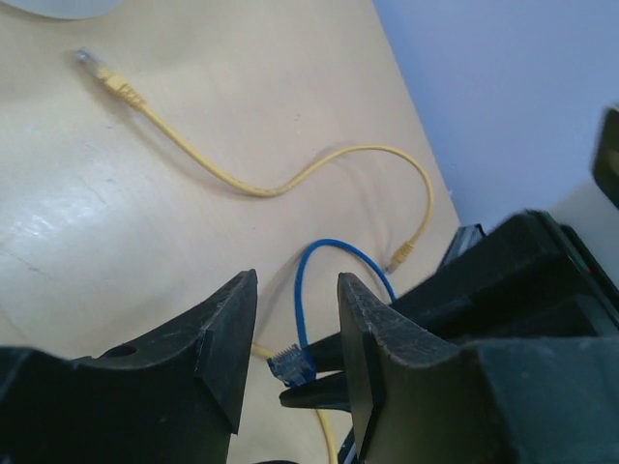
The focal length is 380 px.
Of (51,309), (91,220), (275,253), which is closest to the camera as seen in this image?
(51,309)

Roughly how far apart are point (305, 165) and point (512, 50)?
0.396 m

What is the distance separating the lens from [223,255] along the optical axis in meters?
0.273

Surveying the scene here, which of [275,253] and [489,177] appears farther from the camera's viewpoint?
[489,177]

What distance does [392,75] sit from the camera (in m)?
0.570

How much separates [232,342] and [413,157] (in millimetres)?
518

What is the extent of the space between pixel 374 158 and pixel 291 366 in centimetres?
36.2

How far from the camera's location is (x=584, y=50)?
1.639ft

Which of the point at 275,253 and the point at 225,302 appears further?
the point at 275,253

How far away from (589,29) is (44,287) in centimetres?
64.9

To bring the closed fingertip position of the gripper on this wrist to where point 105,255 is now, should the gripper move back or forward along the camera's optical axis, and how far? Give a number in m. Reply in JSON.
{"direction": "forward", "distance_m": 0.063}

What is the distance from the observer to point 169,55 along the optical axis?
0.892 feet

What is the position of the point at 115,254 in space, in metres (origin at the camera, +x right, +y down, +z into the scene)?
(-0.113, 0.010, 0.217)

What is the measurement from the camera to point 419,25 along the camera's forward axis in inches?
22.89

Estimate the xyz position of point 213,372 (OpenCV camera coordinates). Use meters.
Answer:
(-0.022, 0.030, 0.084)

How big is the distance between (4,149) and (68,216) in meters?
0.042

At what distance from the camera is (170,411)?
0.060 m

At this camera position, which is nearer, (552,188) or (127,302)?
(127,302)

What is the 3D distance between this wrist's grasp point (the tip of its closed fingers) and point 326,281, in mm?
207

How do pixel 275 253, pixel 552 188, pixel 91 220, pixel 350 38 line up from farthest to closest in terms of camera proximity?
pixel 552 188, pixel 350 38, pixel 275 253, pixel 91 220

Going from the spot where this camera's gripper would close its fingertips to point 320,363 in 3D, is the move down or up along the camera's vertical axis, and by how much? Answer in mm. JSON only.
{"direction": "down", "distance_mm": 38}

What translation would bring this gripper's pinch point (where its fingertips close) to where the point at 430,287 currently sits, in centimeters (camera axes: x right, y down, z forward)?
(5.5, 0.4, 0.6)

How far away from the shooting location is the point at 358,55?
0.499 meters

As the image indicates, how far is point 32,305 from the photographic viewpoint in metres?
0.183

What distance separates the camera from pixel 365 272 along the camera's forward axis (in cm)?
40.6

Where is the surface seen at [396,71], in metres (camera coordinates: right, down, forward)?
(0.130, -0.258, 0.583)
